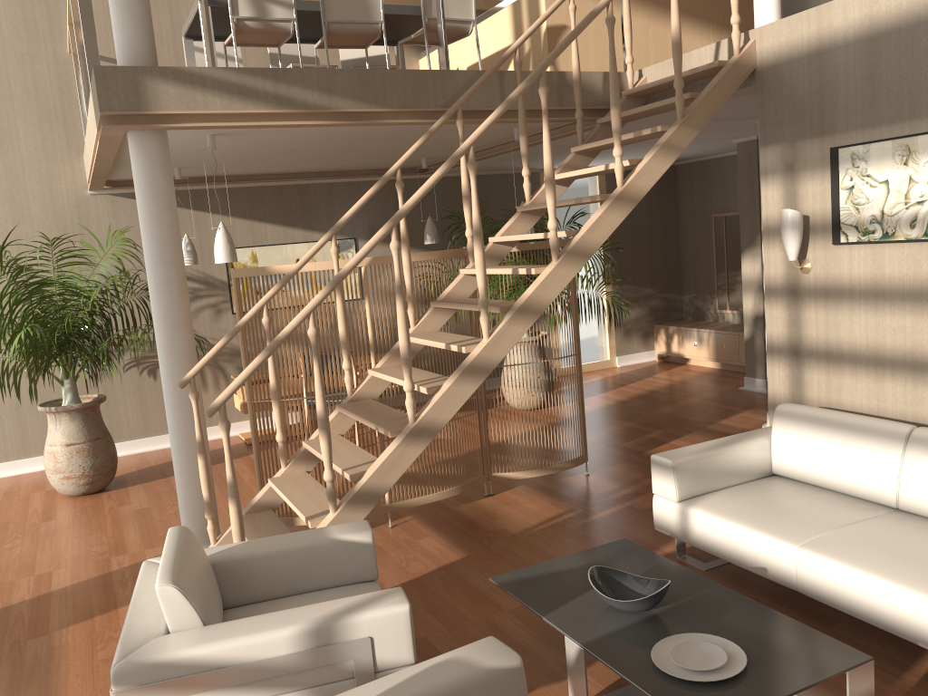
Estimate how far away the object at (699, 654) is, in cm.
257.1
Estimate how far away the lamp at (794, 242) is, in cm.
426.0
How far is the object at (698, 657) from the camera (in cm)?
257.1
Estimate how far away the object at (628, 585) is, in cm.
296.7
